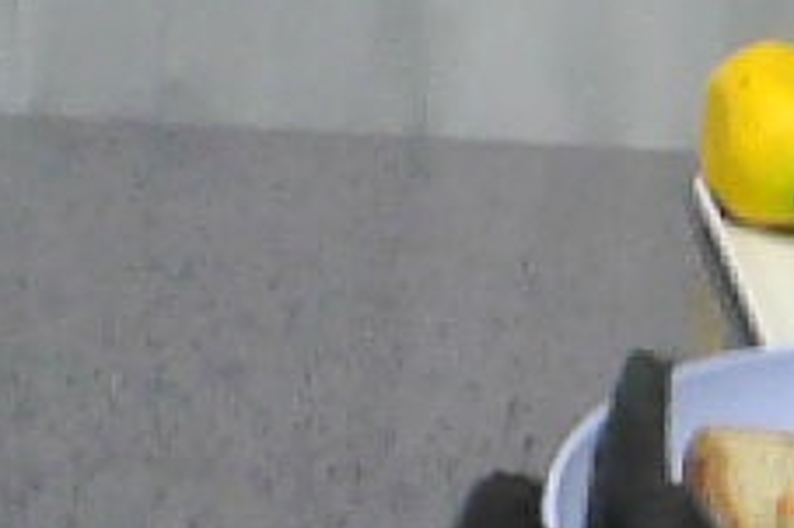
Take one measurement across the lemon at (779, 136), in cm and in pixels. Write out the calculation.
Actual span ≈ 7.4 cm
Edge pixels: (769, 226), (790, 45)
Span in the image = sqrt((790 - 769)^2 + (226 - 45)^2) = 182 px
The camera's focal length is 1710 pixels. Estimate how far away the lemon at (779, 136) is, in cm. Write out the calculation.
Depth = focal length * actual span / span in the image = 1710 * 7.4 / 182 = 69.5 cm
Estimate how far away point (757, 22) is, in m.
0.796
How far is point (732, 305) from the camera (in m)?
0.594
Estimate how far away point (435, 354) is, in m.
0.531
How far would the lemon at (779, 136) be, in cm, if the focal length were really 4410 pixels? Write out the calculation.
Depth = focal length * actual span / span in the image = 4410 * 7.4 / 182 = 179.3 cm
